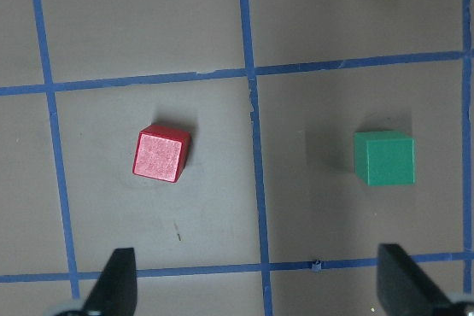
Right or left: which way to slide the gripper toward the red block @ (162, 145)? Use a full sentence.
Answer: The side of the gripper that the red block @ (162, 145) is on is the left.
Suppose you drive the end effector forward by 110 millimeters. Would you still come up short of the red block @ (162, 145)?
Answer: yes
